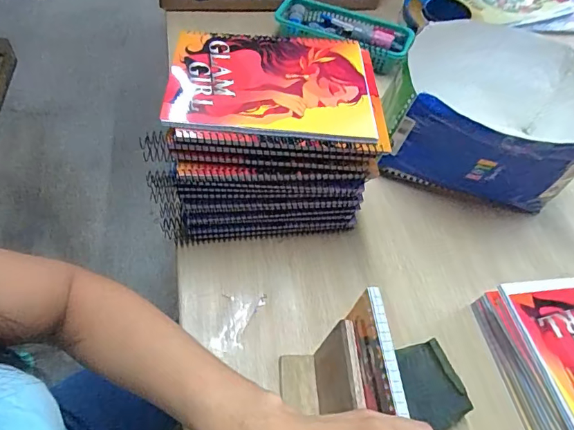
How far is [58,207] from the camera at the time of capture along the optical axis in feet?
5.33

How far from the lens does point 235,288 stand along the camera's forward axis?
0.47 m

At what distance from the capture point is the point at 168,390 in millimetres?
281

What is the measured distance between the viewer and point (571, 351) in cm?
43.2

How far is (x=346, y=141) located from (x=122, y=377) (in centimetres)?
26.6

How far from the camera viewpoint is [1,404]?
21.7 cm

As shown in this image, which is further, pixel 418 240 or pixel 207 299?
pixel 418 240

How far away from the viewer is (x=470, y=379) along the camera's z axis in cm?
46.5

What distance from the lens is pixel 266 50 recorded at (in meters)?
0.45

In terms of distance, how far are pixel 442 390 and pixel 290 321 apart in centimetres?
15.2

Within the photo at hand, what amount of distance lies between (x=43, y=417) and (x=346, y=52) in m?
0.42

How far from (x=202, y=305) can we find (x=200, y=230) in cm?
8.4

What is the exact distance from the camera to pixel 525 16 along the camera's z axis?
891mm

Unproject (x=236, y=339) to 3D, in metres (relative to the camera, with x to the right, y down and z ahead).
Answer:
(-0.054, 0.126, 0.441)

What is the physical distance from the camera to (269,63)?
0.43 metres

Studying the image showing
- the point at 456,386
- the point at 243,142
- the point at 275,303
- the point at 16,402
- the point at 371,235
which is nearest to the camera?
the point at 16,402

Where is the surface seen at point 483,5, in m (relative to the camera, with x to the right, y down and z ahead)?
(0.393, -0.430, 0.897)

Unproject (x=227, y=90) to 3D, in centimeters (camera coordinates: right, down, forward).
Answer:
(-5.9, -12.0, 39.8)

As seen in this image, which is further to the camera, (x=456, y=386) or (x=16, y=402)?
(x=456, y=386)

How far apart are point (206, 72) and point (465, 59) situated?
1.320ft

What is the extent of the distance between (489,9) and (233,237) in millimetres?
762

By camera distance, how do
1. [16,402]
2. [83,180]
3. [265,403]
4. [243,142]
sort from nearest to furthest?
[16,402], [265,403], [243,142], [83,180]
